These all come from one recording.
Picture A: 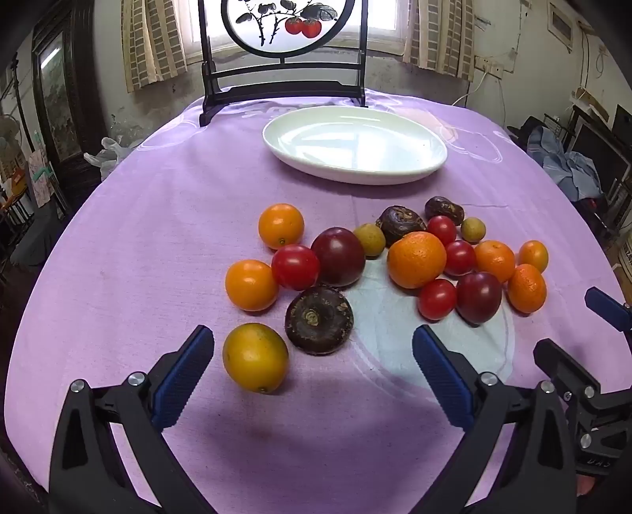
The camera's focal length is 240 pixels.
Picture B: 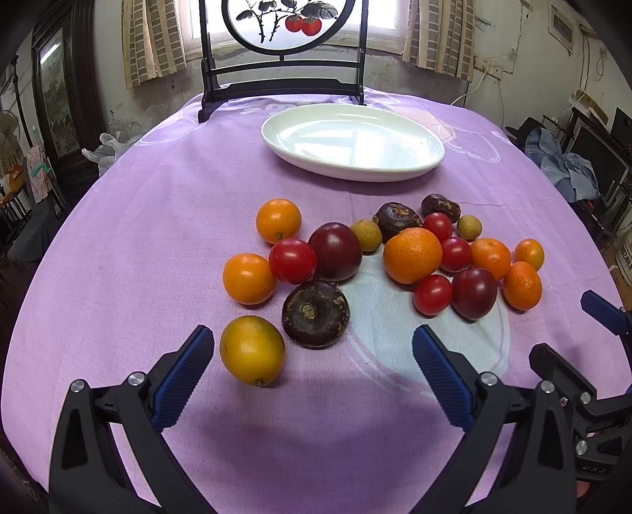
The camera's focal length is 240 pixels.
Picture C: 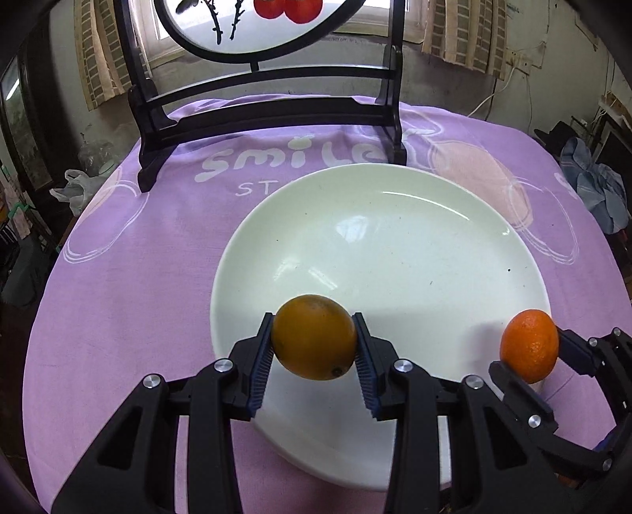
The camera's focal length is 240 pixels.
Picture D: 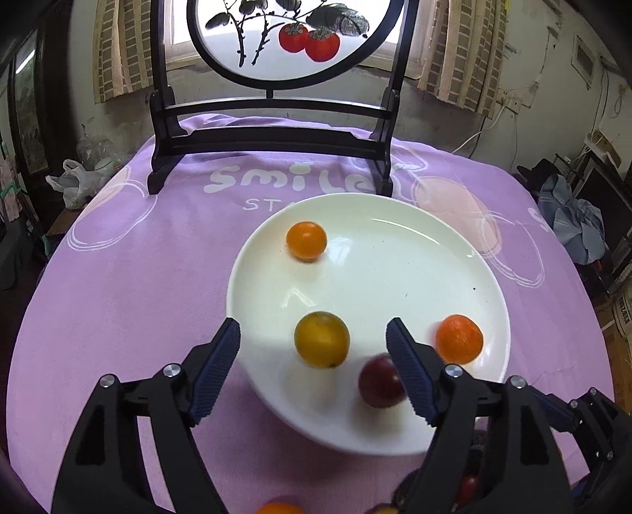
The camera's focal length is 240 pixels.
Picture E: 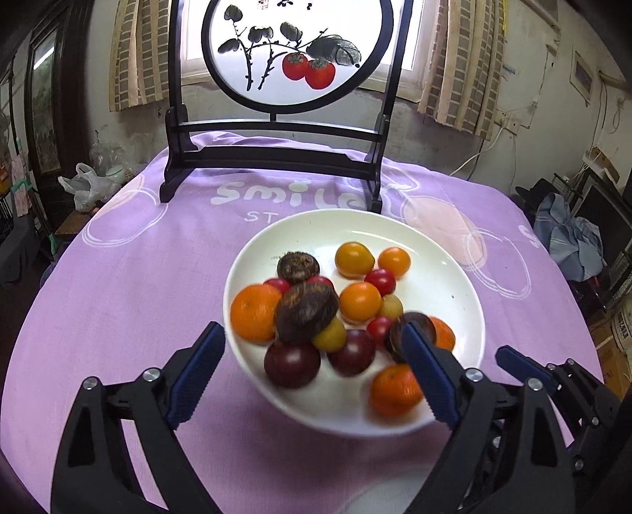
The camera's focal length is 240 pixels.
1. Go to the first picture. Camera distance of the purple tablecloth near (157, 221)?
roughly 226 millimetres
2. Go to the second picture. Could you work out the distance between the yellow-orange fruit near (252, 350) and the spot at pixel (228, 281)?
roughly 55 millimetres
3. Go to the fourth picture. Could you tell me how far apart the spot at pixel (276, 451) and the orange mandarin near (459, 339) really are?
roughly 155 millimetres
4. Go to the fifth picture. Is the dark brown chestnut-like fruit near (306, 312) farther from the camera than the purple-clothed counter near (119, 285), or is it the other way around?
the purple-clothed counter
